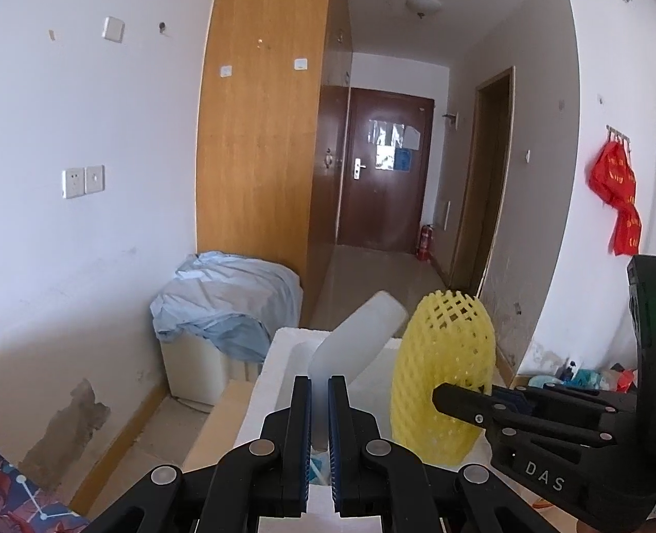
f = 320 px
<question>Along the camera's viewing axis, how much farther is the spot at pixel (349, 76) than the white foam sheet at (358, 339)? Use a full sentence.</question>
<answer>Relative to the white foam sheet at (358, 339), the spot at pixel (349, 76) is further back by 303cm.</answer>
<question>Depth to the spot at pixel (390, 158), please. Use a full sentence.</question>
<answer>The distance from the camera to the spot at pixel (390, 158) is 369cm.</answer>
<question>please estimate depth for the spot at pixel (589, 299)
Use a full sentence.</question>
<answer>The spot at pixel (589, 299) is at a depth of 133cm.</answer>
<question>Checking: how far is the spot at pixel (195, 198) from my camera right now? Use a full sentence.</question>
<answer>In this image, the depth of the spot at pixel (195, 198) is roughly 148cm.</answer>
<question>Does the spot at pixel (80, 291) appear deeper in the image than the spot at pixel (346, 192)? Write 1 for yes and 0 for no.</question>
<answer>0</answer>
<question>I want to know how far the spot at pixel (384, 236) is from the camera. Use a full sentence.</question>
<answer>From where the picture was taken, the spot at pixel (384, 236) is about 401cm away.</answer>
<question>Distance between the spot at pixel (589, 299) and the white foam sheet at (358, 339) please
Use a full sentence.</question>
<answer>The direct distance between the spot at pixel (589, 299) and the white foam sheet at (358, 339) works out to 189cm.</answer>
